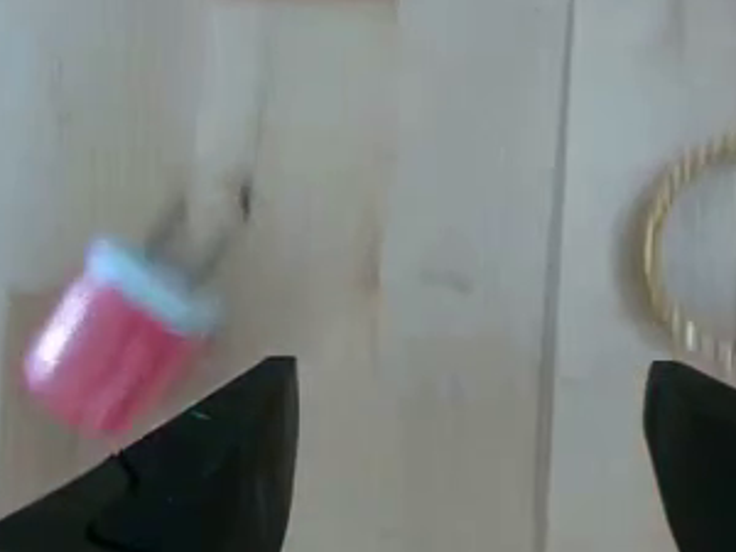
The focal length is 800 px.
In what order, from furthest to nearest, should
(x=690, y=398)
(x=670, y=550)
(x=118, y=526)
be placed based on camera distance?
(x=670, y=550)
(x=690, y=398)
(x=118, y=526)

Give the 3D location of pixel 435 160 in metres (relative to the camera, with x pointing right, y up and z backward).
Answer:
(0.017, 0.028, -0.194)

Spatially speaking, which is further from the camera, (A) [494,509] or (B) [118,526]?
(A) [494,509]

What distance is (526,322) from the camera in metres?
0.193

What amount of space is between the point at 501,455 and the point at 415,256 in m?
0.052

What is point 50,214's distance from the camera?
196mm

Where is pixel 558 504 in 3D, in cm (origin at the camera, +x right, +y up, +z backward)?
(4.6, -5.5, -19.3)

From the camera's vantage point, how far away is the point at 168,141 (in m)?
0.195

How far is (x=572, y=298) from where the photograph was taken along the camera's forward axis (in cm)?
19.3

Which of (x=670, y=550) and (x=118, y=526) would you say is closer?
(x=118, y=526)

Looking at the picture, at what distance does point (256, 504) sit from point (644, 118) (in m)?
0.147

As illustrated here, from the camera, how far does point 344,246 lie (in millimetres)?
194

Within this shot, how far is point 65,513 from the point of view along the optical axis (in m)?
0.066

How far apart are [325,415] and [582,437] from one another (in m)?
0.062

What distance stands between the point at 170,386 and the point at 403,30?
0.103m

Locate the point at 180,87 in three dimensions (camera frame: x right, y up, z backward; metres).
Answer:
(-0.046, 0.046, -0.196)

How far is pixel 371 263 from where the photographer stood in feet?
0.637

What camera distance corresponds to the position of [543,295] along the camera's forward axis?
193mm

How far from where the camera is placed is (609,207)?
19.3 centimetres

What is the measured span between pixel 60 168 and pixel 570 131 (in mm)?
125

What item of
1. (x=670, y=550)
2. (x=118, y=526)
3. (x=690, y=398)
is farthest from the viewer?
(x=670, y=550)

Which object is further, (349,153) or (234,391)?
(349,153)

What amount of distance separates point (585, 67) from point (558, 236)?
0.042 metres
